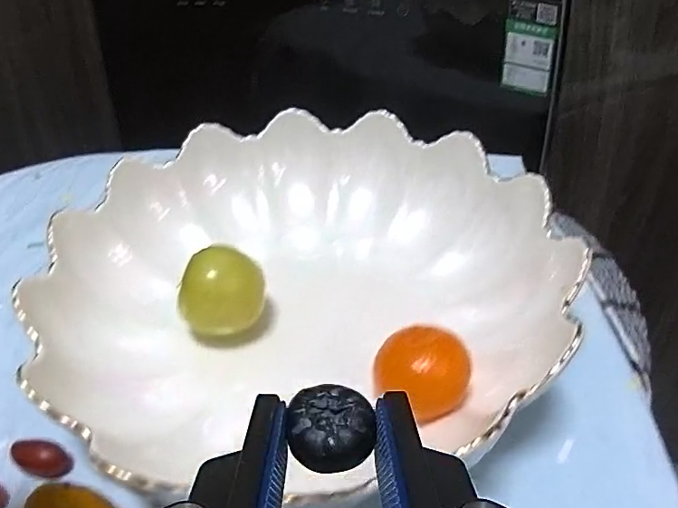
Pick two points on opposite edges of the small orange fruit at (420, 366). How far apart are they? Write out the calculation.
Physical size ≈ 4.5 cm
Endpoints: (386, 340), (465, 400)
Size in pixels = sqrt((465 - 386)^2 + (400 - 340)^2) = 99 px
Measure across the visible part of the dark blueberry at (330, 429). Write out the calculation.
Physical size ≈ 2.0 cm
Endpoints: (330, 384), (330, 474)
Size in pixels = 474 - 384 = 90 px
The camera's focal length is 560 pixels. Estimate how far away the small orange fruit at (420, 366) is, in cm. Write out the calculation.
Depth = focal length * physical size / size in pixels = 560 * 4.5 / 99 = 25.5 cm
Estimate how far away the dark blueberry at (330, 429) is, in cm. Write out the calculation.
Depth = focal length * physical size / size in pixels = 560 * 2.0 / 90 = 12.4 cm
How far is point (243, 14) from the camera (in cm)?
55.7
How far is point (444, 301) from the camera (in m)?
0.314
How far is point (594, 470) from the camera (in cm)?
22.5
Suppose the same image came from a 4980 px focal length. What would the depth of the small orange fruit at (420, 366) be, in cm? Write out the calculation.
Depth = focal length * physical size / size in pixels = 4980 * 4.5 / 99 = 226.4 cm
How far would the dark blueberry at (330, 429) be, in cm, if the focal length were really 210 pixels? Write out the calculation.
Depth = focal length * physical size / size in pixels = 210 * 2.0 / 90 = 4.7 cm
